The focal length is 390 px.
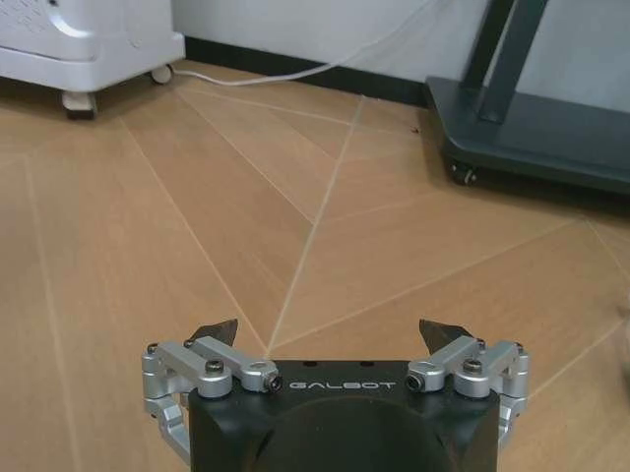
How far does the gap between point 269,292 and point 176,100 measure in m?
0.551

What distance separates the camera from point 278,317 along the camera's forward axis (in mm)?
351

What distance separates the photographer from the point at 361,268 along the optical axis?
423 mm

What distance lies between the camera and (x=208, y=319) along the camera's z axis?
33.6 centimetres

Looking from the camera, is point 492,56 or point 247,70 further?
point 247,70

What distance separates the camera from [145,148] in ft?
1.895

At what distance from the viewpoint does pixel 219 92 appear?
2.725 feet

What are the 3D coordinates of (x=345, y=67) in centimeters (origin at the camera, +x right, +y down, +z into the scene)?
(8.9, -43.0, 95.8)

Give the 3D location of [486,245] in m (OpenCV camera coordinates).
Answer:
(0.228, 0.008, 0.495)

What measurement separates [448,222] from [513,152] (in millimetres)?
145

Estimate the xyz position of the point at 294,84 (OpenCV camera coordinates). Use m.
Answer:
(-0.037, -0.391, 0.966)

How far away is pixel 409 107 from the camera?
94.8 centimetres

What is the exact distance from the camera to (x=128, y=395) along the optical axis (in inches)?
10.71

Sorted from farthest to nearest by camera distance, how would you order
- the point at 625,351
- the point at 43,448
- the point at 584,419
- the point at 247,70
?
the point at 247,70, the point at 625,351, the point at 584,419, the point at 43,448

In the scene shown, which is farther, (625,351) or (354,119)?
(354,119)

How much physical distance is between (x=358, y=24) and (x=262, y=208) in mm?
646

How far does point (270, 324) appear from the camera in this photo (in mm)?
343

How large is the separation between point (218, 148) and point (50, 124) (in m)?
0.258

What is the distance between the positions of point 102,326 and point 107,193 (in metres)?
0.217

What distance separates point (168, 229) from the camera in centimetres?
43.2

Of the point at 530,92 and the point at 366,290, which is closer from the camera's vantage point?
the point at 366,290

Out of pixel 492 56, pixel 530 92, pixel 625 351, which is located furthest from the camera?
pixel 530 92

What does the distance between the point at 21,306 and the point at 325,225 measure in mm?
315
